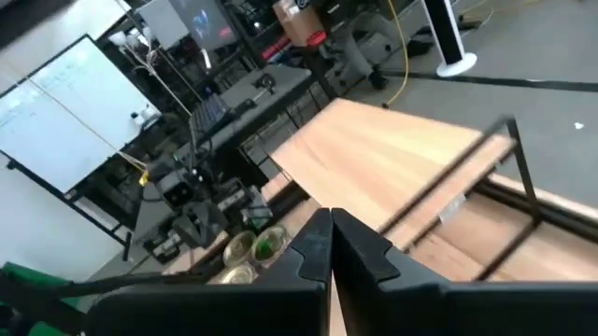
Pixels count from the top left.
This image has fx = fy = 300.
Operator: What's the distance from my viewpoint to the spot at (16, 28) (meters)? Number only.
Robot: 2.52
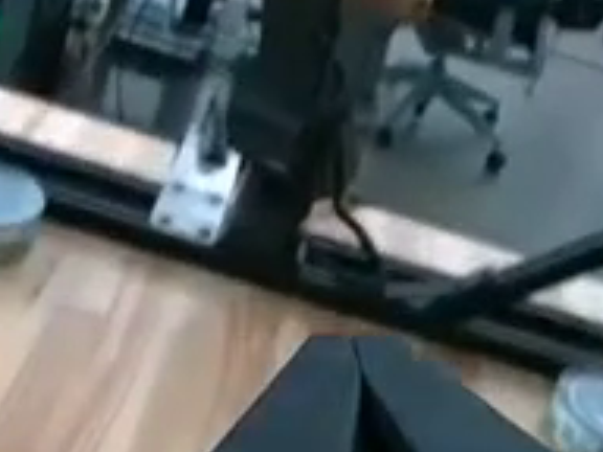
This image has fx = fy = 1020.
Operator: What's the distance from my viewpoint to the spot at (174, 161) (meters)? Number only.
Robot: 0.85
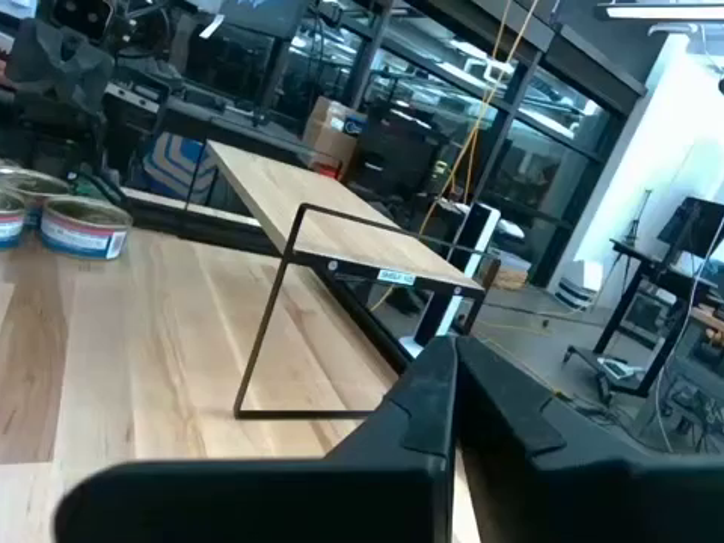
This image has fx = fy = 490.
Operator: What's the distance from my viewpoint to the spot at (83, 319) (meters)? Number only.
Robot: 0.45
